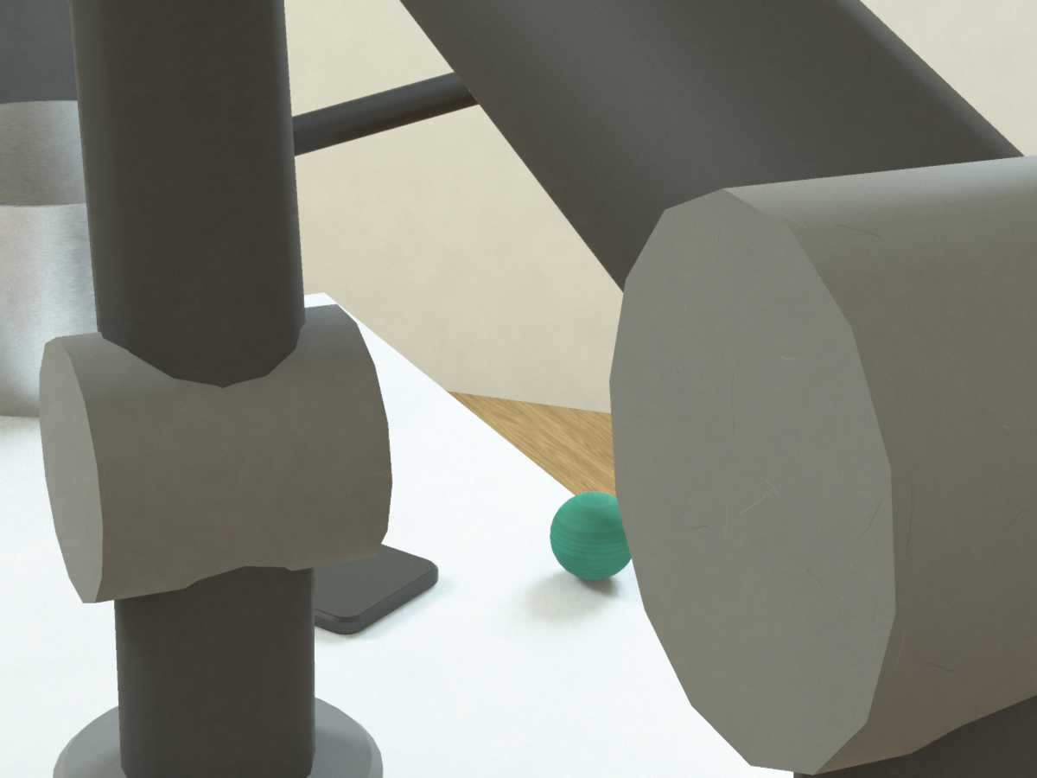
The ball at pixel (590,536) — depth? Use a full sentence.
Seen from the camera, the ball at pixel (590,536) lies at a depth of 1.013 m.
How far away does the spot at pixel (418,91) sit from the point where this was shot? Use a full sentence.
The spot at pixel (418,91) is at a depth of 1.299 m.
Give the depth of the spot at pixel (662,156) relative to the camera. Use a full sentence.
The distance from the camera to the spot at pixel (662,156) is 0.393 m.
